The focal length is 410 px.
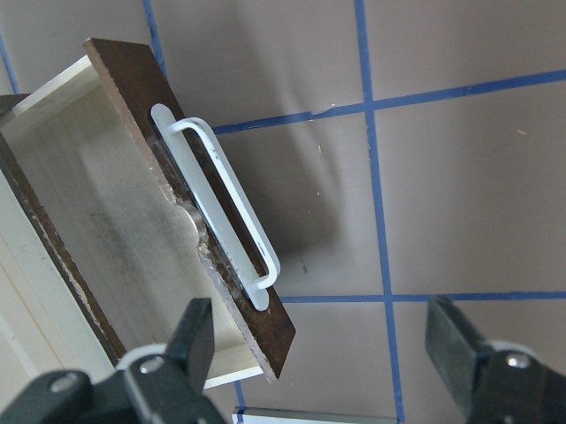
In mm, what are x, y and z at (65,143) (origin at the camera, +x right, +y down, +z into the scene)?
(-226, -68, 415)

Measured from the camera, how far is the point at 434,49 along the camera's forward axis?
40.6 cm

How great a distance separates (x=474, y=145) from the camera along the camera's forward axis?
0.424m

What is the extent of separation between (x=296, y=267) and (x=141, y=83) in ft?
0.949

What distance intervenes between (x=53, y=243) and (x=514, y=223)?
0.449 meters

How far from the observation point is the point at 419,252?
0.478 metres

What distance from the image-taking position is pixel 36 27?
20.43 inches

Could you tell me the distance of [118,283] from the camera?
1.513 ft

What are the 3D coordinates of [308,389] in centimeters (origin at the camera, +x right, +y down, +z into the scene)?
(2.6, 25.6, 59.0)

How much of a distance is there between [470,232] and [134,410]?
0.431m

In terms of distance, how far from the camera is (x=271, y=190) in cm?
50.4

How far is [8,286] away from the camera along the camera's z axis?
12.55 inches

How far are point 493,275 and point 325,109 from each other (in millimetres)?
264

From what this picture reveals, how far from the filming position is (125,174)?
41.3 centimetres

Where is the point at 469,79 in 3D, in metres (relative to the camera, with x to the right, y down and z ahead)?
(0.176, -0.130, 0.406)

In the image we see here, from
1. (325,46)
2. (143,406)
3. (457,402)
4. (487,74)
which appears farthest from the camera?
(325,46)

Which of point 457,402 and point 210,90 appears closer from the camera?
point 457,402

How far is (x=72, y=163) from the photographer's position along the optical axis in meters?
0.422

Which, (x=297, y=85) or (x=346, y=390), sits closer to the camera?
(x=297, y=85)

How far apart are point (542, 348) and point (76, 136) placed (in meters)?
0.560

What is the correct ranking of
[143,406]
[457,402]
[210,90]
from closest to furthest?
1. [143,406]
2. [457,402]
3. [210,90]

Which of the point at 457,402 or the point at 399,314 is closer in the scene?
the point at 457,402

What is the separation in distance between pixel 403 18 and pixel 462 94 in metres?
0.095
